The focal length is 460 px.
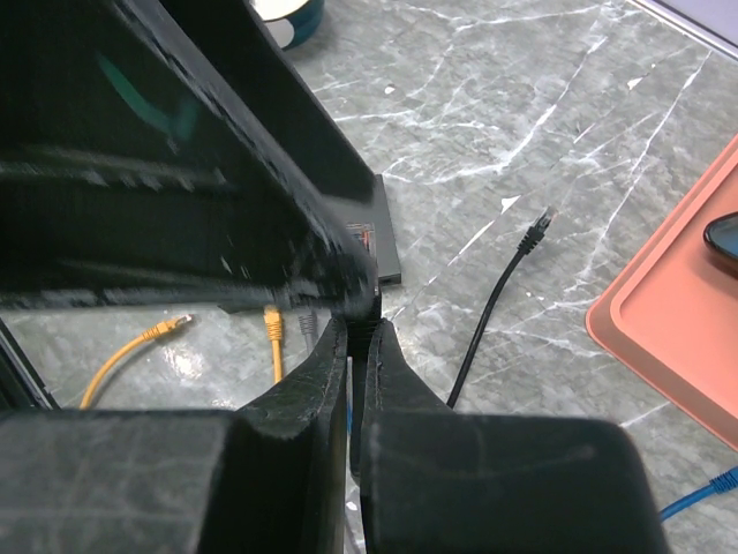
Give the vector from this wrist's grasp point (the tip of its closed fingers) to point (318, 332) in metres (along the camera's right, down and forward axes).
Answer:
(-0.046, 0.032, 0.246)

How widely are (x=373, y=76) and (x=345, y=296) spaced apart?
1.452 feet

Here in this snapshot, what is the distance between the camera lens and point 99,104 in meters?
0.076

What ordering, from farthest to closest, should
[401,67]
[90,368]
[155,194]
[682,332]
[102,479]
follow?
[401,67] > [90,368] > [682,332] > [155,194] > [102,479]

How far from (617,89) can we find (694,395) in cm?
30.8

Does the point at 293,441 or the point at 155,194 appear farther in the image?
the point at 155,194

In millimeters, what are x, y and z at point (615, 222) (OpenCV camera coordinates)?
(218, -48, 413)

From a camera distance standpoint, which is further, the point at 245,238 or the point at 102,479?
the point at 245,238

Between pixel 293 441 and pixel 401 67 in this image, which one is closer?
pixel 293 441

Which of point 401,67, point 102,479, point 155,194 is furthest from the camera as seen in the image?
point 401,67

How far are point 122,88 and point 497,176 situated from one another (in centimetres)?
39.9

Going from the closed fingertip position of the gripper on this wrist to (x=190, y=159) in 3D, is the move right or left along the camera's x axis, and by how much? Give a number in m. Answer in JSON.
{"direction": "left", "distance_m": 0.028}

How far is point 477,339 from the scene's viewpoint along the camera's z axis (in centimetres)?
38.3

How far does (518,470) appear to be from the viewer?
31 millimetres

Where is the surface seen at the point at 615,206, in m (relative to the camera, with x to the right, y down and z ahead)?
(0.221, -0.063, 0.419)

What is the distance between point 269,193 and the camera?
8.7 centimetres

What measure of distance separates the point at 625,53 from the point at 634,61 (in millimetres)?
14

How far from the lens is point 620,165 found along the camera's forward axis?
0.433m

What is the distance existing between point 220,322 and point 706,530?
1.356 feet

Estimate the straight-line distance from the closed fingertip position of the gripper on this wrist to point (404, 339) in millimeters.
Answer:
244

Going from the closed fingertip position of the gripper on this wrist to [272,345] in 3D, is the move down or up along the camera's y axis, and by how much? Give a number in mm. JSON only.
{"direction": "down", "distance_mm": 42}

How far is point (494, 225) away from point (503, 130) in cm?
10.6

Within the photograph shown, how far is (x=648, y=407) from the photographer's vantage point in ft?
1.177

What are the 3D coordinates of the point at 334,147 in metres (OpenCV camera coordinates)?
(-0.016, -0.049, 0.174)

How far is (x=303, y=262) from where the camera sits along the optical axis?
0.094m

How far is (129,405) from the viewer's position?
38.4cm

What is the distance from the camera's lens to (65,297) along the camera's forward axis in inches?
3.14
